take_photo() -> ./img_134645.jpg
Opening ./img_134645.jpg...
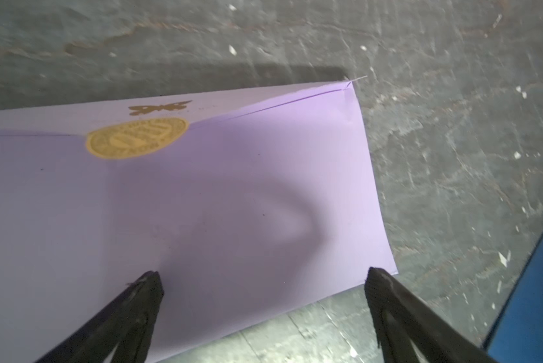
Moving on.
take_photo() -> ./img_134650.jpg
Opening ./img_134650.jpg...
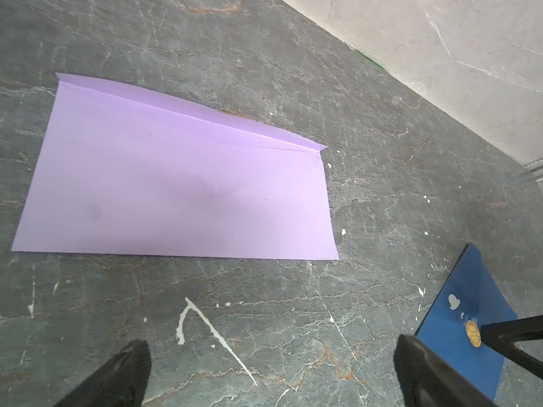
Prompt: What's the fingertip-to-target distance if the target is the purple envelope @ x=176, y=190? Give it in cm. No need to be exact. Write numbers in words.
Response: thirteen centimetres

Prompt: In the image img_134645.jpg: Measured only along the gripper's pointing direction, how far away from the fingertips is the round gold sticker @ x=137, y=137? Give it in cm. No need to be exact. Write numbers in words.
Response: three centimetres

